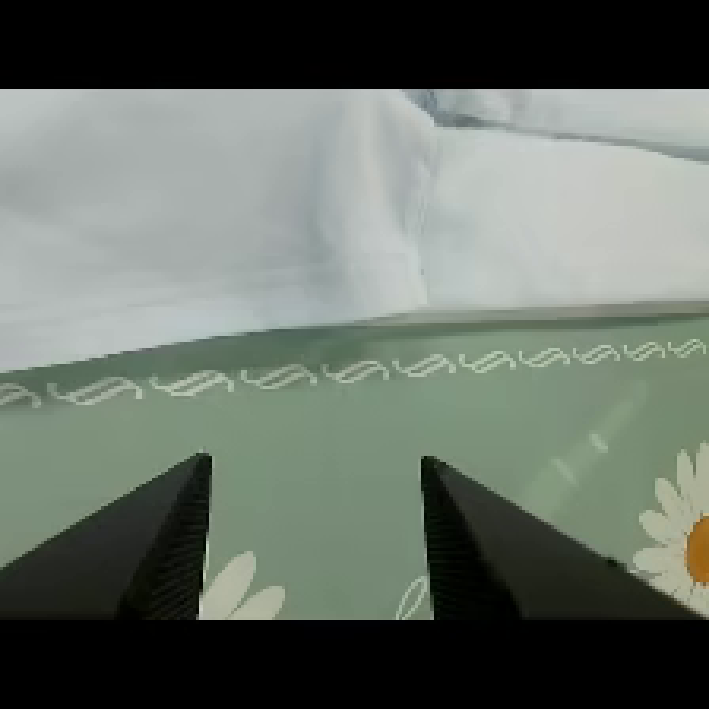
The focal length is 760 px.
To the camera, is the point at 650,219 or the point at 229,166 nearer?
the point at 229,166

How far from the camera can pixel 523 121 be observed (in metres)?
0.35

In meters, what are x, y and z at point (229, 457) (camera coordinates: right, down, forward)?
(-0.038, 0.034, 0.289)

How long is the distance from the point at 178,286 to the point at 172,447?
2.33 inches

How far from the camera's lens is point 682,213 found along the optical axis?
41.0 cm

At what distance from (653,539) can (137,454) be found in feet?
0.92

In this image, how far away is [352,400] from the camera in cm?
31.4

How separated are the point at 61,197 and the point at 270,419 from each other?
4.34 inches

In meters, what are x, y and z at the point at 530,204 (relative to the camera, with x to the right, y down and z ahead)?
(0.094, -0.077, 0.358)

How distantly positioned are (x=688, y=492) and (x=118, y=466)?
310 mm

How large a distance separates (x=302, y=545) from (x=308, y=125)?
0.551 feet

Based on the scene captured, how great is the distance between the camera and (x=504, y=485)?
354mm

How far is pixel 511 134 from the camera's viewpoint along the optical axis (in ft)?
1.16

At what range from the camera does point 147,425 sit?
27.3cm

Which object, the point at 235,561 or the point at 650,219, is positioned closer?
the point at 235,561

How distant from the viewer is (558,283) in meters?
0.37

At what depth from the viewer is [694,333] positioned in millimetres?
417

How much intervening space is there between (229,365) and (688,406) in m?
0.27

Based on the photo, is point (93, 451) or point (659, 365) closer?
point (93, 451)

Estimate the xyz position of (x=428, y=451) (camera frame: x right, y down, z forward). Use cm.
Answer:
(4.3, 3.7, 33.3)

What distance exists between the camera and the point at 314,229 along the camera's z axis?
0.999 feet
